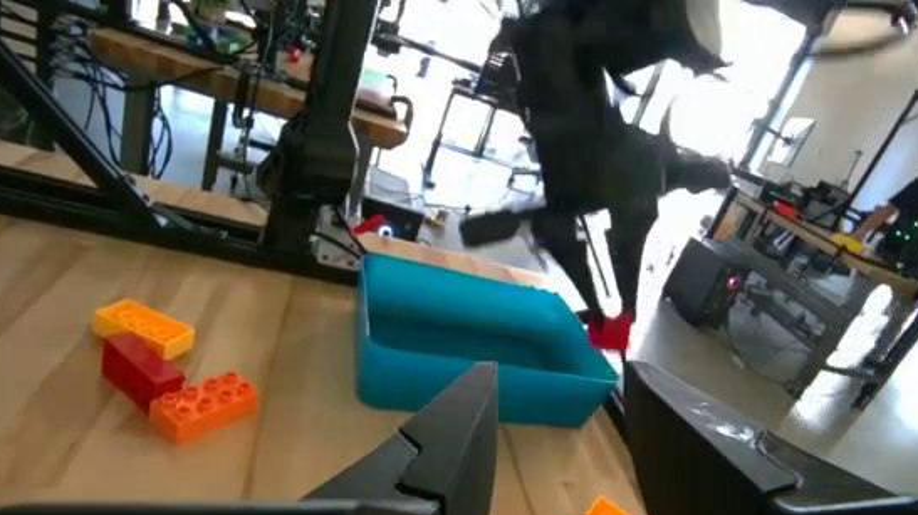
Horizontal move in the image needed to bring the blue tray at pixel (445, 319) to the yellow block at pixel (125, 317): left.
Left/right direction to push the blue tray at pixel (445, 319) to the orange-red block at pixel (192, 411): left.
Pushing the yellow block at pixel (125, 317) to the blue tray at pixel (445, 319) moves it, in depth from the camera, farther
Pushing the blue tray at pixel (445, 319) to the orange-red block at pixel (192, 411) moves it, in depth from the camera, closer
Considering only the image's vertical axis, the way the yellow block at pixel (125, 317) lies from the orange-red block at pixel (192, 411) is up.
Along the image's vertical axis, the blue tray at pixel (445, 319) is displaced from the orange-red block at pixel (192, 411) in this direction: up.
